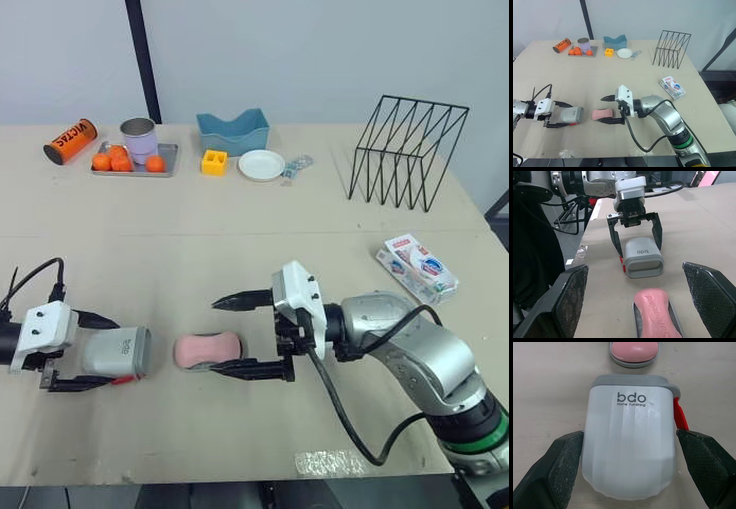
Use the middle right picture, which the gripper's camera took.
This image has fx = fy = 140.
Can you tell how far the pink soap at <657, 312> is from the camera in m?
0.160 m
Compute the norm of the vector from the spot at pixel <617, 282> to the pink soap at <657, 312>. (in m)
0.099 m
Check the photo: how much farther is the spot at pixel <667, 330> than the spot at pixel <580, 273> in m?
0.063 m
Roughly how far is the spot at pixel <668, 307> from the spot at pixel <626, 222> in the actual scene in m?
0.177 m
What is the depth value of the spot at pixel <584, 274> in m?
0.089 m
